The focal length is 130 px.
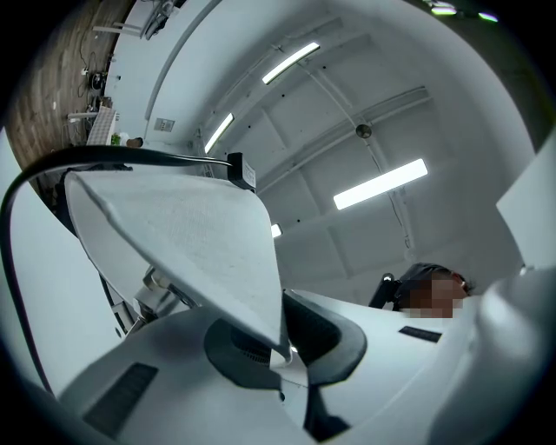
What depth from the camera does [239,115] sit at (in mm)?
2530

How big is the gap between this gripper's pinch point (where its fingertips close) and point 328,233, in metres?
2.62

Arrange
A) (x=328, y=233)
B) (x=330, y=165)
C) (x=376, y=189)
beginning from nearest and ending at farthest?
(x=376, y=189) < (x=330, y=165) < (x=328, y=233)

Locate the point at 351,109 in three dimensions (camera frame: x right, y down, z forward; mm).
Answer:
(1230, -1933, 1641)

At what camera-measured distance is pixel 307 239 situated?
2799mm

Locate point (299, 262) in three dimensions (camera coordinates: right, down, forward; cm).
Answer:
(48.4, 91.8, 303.2)

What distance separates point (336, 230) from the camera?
8.004 ft

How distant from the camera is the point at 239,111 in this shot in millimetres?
2630

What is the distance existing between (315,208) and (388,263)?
1823 millimetres

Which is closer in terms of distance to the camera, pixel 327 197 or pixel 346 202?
pixel 346 202

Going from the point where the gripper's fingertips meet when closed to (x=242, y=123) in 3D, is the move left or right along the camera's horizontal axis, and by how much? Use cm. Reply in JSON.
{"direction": "left", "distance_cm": 92.8}

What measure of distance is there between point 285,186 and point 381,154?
1.93 meters

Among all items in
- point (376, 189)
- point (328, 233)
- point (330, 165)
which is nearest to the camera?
point (376, 189)

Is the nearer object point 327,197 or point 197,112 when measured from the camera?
point 327,197

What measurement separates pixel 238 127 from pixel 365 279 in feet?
15.36

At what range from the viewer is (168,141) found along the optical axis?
3.09 meters

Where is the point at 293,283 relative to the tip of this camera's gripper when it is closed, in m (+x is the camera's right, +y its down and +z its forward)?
(0.366, 1.529, 3.143)

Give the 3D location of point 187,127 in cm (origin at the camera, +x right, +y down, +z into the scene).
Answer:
(-285.7, -300.7, 304.7)

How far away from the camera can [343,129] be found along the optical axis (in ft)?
6.10

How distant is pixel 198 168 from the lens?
364.1 centimetres

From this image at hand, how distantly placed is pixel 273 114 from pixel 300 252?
321.7 centimetres

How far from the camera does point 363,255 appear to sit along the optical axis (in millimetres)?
2260

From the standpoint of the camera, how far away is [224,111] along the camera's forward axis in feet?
9.15

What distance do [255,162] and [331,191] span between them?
183.6 centimetres

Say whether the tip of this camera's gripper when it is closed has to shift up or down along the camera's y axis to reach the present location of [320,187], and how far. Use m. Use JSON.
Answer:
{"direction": "up", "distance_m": 0.745}

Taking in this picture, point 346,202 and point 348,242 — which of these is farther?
point 348,242

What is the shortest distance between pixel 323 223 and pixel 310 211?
14.08 inches
